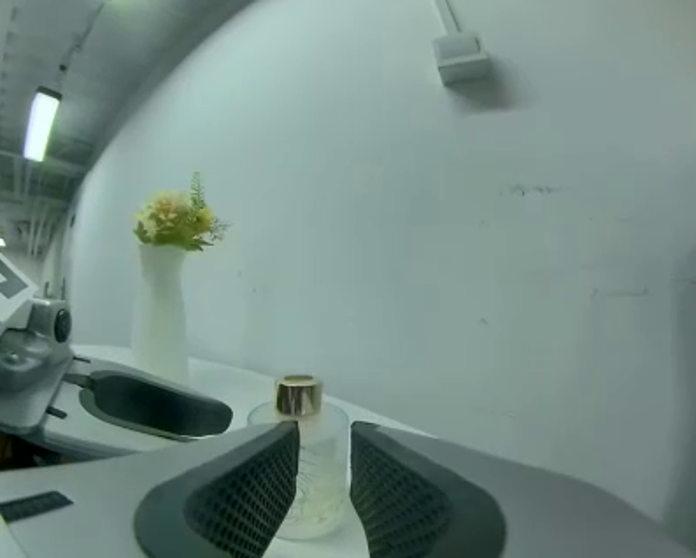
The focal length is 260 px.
(1) Compared with the spot at pixel (312, 64), is the spot at pixel (484, 278) closer to the camera?
Solution: Yep
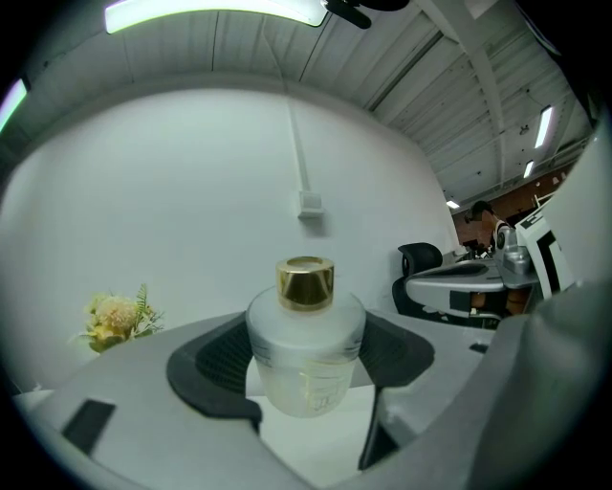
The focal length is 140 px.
(2) Compared with the spot at pixel (403, 210), is the spot at pixel (306, 224) closer to the camera?
Solution: Yep
